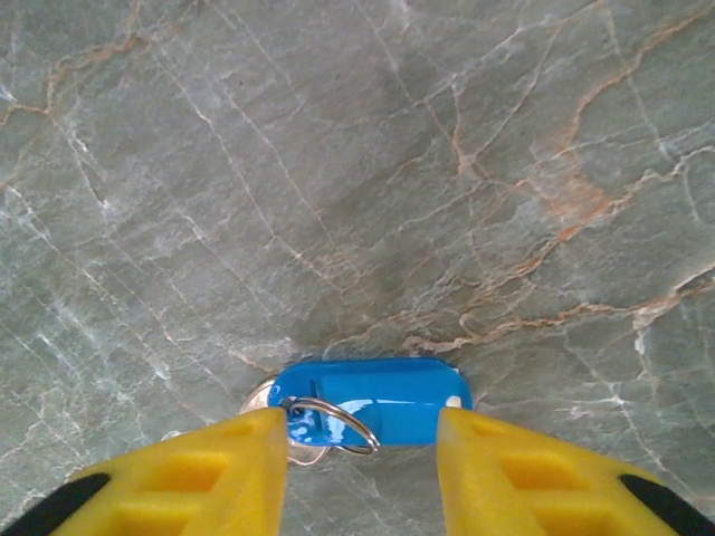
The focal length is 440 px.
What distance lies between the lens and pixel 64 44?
9.1 cm

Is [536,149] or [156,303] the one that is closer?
[536,149]

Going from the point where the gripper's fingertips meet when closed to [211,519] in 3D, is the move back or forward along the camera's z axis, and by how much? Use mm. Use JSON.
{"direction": "back", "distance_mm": 38}

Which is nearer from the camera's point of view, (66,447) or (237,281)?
(237,281)

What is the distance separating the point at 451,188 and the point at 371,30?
0.108 feet

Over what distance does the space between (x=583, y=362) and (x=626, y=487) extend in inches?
1.40

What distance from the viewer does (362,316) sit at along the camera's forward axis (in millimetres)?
100

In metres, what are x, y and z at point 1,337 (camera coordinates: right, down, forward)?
(-0.103, 0.021, 0.124)

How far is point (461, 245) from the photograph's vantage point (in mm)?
91

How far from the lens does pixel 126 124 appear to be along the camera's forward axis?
0.10 m

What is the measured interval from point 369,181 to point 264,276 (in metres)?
0.03

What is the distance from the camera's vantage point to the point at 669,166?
0.08 metres

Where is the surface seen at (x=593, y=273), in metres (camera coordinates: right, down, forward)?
(0.047, 0.002, 0.087)

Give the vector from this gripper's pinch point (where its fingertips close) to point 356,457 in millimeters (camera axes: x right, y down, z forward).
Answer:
(-2, 16, 21)

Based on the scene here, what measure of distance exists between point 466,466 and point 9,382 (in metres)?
0.14

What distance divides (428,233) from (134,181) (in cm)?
6.7

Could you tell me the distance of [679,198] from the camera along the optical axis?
0.263 ft

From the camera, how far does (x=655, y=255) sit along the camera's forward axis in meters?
0.08

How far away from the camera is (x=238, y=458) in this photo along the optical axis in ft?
0.23

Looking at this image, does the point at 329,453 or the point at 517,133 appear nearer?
the point at 517,133

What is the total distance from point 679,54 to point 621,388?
6.6cm

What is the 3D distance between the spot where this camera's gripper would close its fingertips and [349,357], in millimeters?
17

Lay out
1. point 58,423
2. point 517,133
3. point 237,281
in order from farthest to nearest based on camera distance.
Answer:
point 58,423 > point 237,281 > point 517,133

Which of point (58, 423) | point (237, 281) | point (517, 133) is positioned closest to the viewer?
point (517, 133)

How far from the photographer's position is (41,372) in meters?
0.12

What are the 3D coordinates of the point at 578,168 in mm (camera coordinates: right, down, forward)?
(41, -18, 82)

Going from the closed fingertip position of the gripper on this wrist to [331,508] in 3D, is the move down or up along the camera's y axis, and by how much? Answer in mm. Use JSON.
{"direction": "down", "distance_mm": 34}
